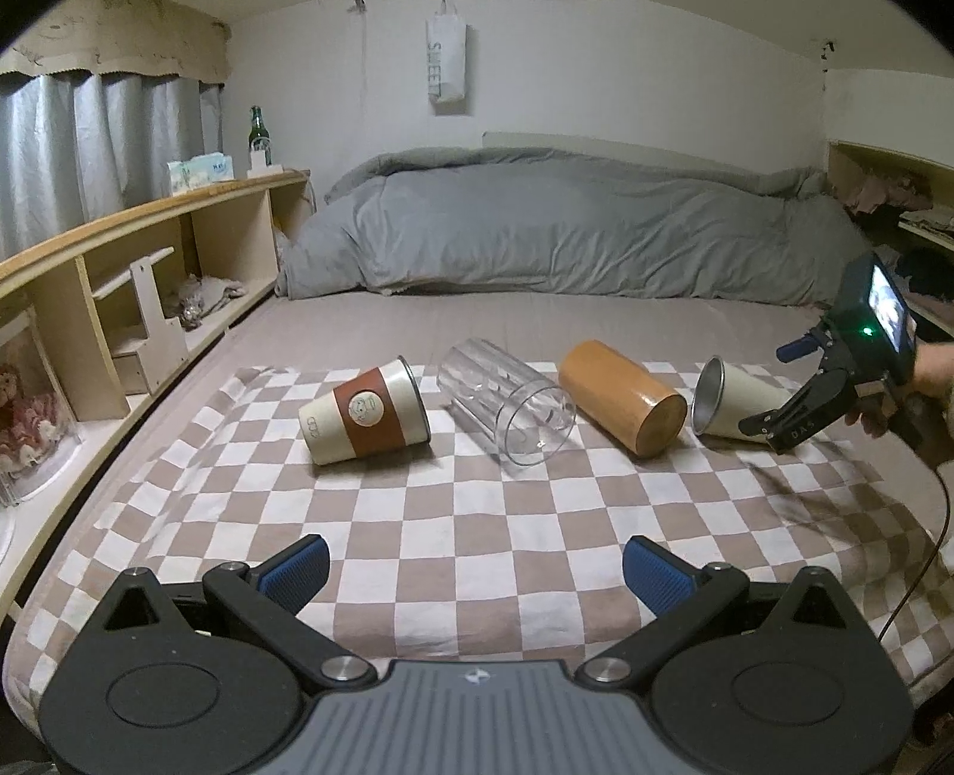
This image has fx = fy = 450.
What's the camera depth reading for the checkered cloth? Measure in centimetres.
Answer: 30.6 cm
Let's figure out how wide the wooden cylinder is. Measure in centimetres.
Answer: 6.7 cm
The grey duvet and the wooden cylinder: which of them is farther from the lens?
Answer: The grey duvet
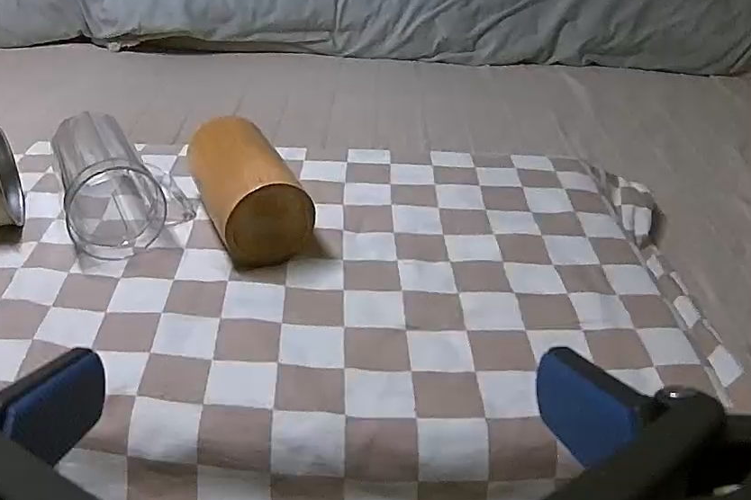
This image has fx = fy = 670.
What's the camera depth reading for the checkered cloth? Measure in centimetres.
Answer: 37.8 cm
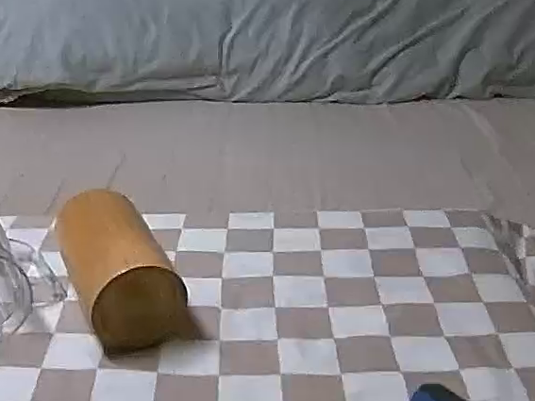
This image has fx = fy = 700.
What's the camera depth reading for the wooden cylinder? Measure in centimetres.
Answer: 45.7 cm
